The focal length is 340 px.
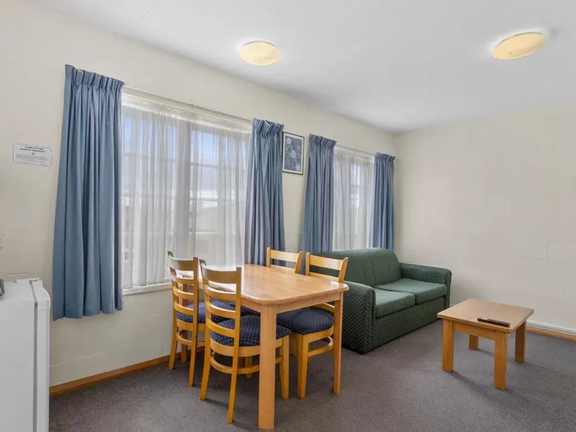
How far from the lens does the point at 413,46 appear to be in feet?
8.67

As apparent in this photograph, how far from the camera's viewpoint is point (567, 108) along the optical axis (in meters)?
3.83

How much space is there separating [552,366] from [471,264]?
1.65 meters

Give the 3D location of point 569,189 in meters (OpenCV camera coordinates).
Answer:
(3.12, -0.29, 3.81)

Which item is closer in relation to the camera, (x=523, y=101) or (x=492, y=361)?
(x=492, y=361)

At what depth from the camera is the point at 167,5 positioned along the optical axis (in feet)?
7.15

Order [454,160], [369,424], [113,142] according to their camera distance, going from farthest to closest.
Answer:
1. [454,160]
2. [113,142]
3. [369,424]

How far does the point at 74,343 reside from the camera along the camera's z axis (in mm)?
2374

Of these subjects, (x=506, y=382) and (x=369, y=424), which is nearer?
(x=369, y=424)

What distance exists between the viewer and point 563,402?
241 centimetres

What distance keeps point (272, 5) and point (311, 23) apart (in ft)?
1.09

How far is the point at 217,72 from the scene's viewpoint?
10.4 ft

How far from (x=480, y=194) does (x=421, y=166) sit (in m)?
0.90

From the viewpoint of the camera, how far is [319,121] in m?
4.16

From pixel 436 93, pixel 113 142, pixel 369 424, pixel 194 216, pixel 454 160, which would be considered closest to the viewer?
pixel 369 424

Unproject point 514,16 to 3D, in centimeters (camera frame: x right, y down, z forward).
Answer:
(147, -130, 223)

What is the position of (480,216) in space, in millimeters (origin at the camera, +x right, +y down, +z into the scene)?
(2492, 11, 4430)

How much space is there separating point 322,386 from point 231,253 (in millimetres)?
1450

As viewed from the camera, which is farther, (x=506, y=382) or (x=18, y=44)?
(x=506, y=382)

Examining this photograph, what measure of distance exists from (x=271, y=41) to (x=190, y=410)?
2.69m

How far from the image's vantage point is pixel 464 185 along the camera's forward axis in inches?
180

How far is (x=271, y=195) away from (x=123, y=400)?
7.01ft

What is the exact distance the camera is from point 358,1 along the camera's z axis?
6.94ft
